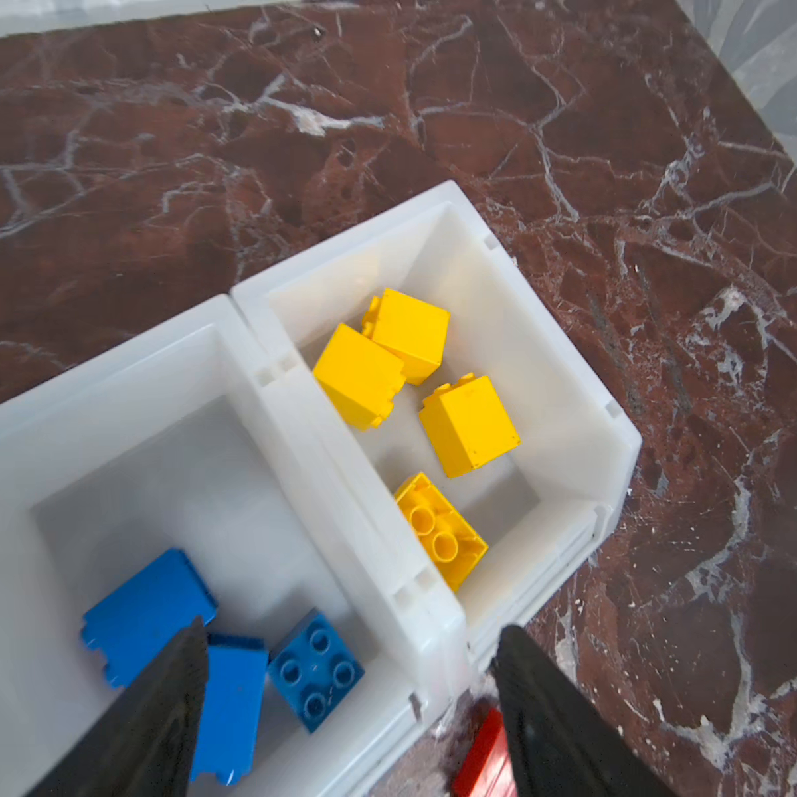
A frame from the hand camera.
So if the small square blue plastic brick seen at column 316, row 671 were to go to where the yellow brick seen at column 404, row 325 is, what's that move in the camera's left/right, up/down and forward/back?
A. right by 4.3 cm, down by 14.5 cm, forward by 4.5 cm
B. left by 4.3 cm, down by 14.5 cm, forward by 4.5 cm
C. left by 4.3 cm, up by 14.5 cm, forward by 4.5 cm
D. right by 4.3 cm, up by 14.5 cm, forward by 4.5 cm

D. right by 4.3 cm, up by 14.5 cm, forward by 4.5 cm

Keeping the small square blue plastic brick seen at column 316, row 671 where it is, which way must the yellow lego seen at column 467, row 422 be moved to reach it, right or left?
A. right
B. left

B. left

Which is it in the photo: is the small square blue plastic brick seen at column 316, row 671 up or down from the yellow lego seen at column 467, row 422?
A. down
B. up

A. down

